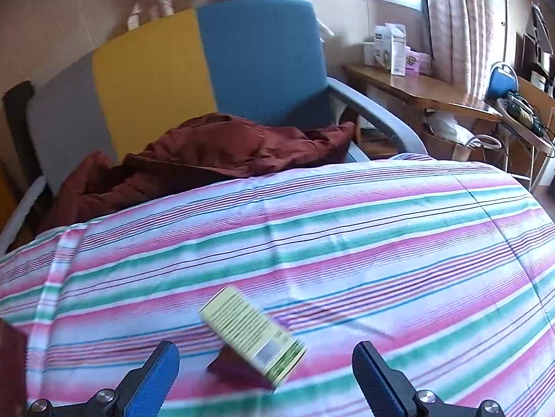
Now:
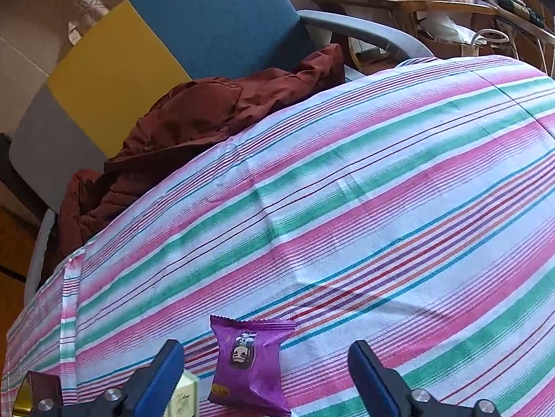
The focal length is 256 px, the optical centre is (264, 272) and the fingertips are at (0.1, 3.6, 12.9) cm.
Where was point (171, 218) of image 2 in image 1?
[190, 225]
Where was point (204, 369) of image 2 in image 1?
[205, 348]
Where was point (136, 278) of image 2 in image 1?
[146, 265]
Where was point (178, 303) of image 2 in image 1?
[186, 293]
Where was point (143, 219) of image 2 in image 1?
[161, 218]
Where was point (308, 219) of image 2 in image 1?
[305, 256]
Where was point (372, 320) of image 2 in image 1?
[340, 331]
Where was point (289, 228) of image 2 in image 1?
[289, 259]
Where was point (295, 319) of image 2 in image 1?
[285, 322]
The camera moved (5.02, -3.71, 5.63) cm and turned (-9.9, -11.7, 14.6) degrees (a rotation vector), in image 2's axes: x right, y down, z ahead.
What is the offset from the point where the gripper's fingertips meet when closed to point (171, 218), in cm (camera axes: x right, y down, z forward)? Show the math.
In image 1: (190, 225)
Lens distortion: small
Without the rotation = (190, 225) rotated by (9.9, 11.7, -14.6) degrees = (227, 195)
Shift in x = 227 - 171 = 56 px
Pixels from centre = 227 - 264 = -37 px
Depth = (focal length * move right - pixels from centre * move ahead) / shift = (256 * 5.02 - (-37) * 5.63) / 56 = (1285.12 - (-208.31)) / 56 = 1493.43 / 56 = 26.7 cm
Right of the camera ~ -10.4 cm
Down from the camera ~ -6.1 cm
Offset = (right, down, depth) - fingertips = (-10.4, -6.1, 26.7) - (0.1, 3.6, 12.9) = (-10.5, -9.7, 13.8) cm
Between the fingers? no
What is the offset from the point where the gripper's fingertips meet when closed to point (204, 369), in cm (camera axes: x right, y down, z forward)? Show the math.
In image 1: (205, 348)
Lens distortion: small
Without the rotation = (205, 348) rotated by (9.9, 11.7, -14.6) degrees = (273, 306)
Shift in x = 273 - 204 = 69 px
Pixels from centre = 273 - 264 = 9 px
Depth = (focal length * move right - pixels from centre * move ahead) / shift = (256 * 5.02 - 9 * 5.63) / 69 = (1285.12 - 50.67) / 69 = 1234.45 / 69 = 17.9 cm
Right of the camera ~ -4.6 cm
Down from the camera ~ 7.4 cm
Offset = (right, down, depth) - fingertips = (-4.6, 7.4, 17.9) - (0.1, 3.6, 12.9) = (-4.7, 3.8, 5.0) cm
Between the fingers? no
